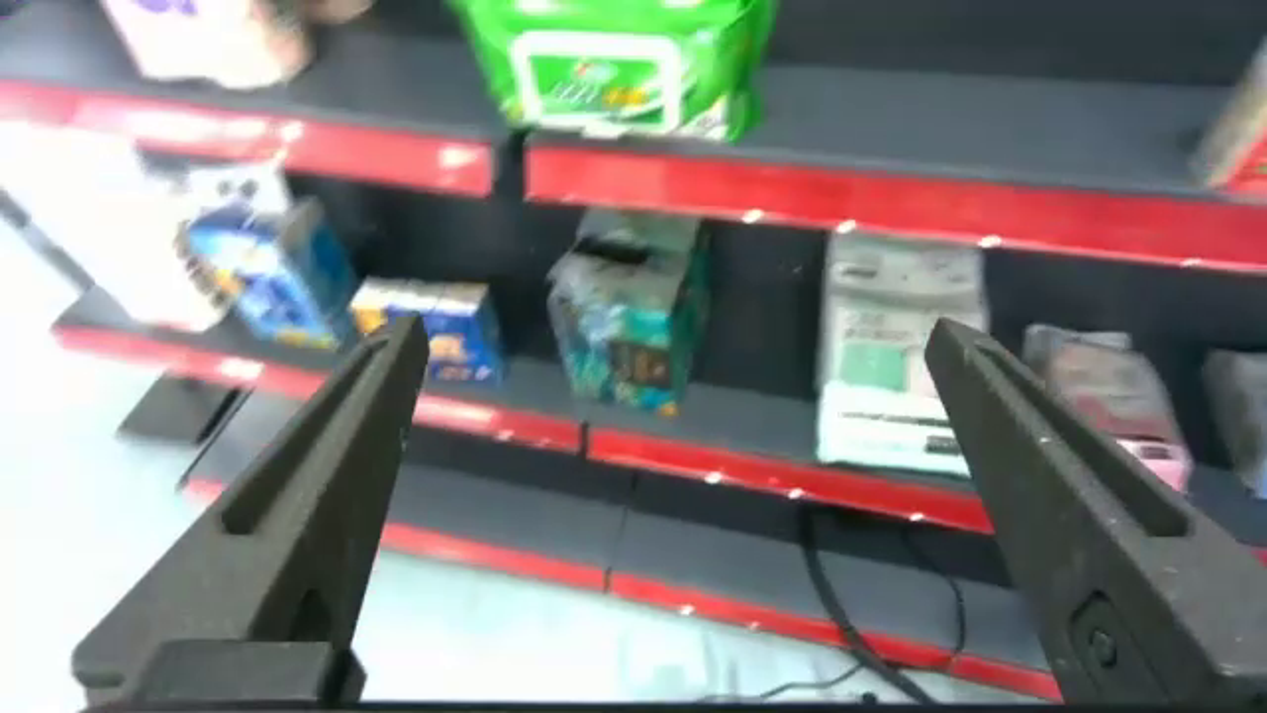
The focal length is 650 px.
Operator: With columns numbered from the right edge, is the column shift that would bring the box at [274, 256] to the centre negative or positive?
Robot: negative
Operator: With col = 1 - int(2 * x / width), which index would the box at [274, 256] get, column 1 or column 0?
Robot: column 1
